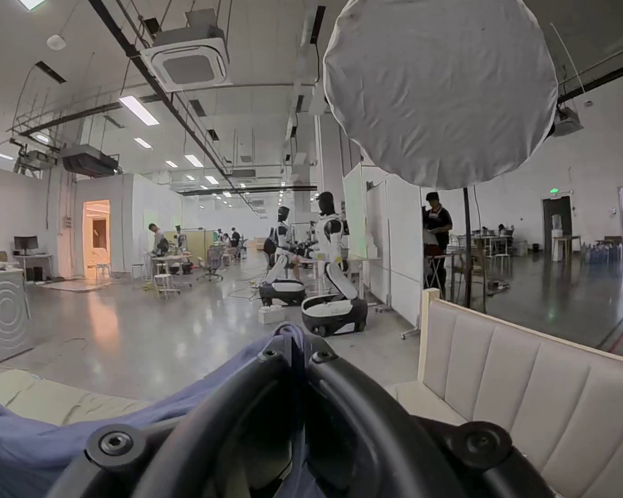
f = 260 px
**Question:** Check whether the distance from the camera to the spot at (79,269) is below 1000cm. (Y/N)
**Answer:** Y

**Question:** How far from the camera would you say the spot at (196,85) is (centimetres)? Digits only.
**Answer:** 281

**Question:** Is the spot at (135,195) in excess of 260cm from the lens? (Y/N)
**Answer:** Y

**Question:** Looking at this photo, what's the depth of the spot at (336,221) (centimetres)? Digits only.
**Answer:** 263

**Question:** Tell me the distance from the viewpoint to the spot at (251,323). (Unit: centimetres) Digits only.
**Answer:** 321

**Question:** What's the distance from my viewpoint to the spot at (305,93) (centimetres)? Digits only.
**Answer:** 592

